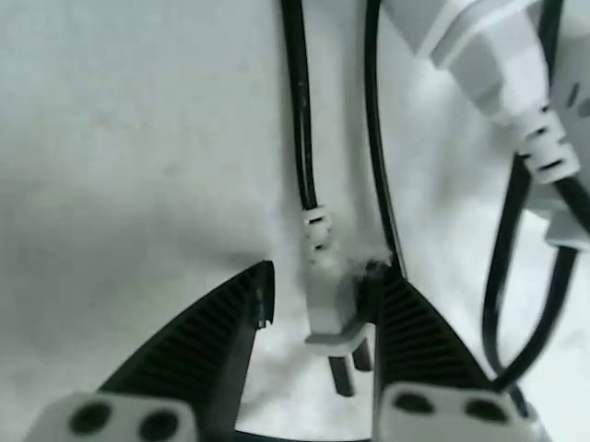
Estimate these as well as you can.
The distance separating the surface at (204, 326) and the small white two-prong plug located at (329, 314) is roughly 3.4cm.
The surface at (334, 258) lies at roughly 11.6cm from the camera.
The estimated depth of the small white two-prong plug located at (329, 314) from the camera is 11.4cm.
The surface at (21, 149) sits 11.5cm from the camera.
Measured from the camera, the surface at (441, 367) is 8.5cm away.
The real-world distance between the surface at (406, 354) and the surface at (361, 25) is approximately 8.0cm.
